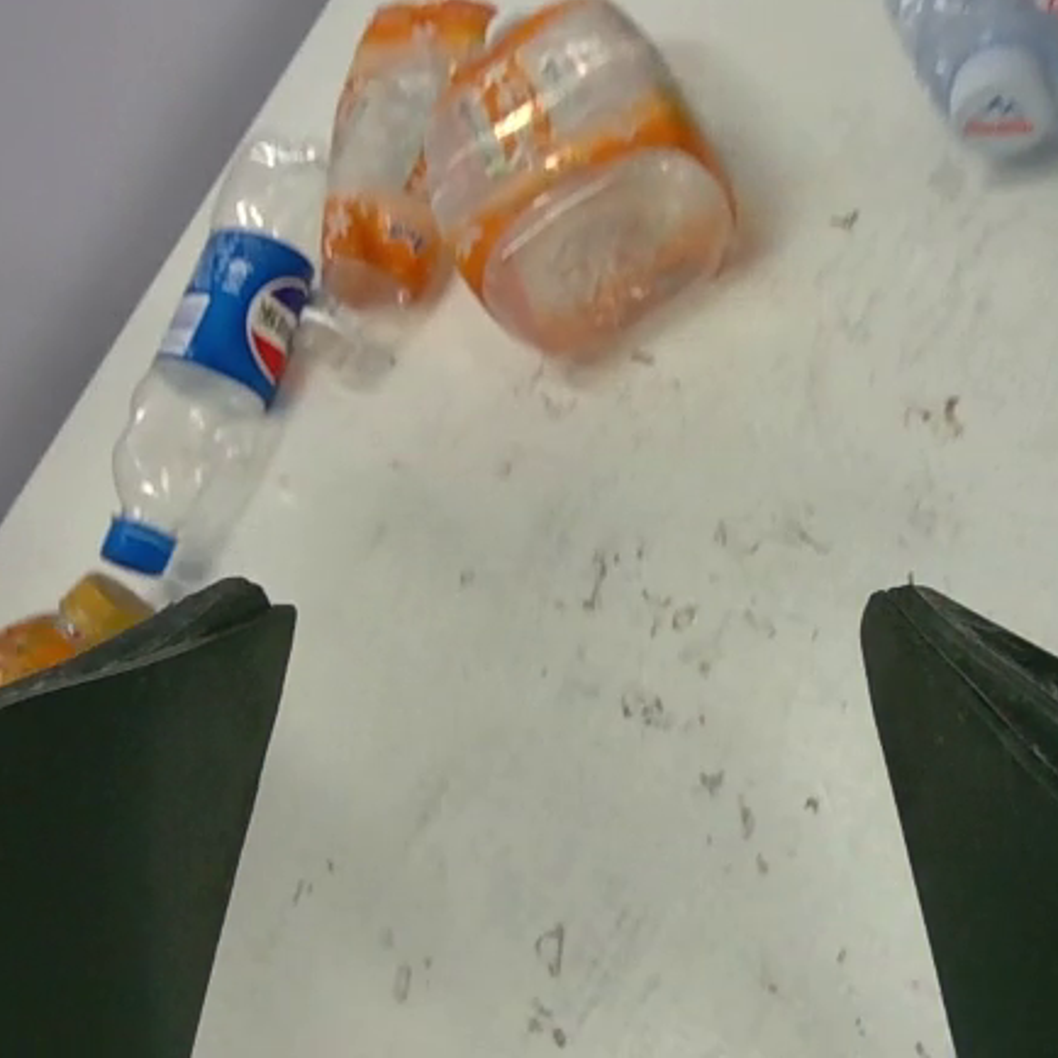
To push the orange bottle at (x=3, y=656) closer to the blue-capped bottle at (x=196, y=442), which way in the camera image should the gripper shove it, left or right?
Options: left | right

right

To touch the blue-capped bottle at (x=196, y=442) and then the orange bottle at (x=3, y=656), should the gripper travel to the right or left?
Options: left | right

left

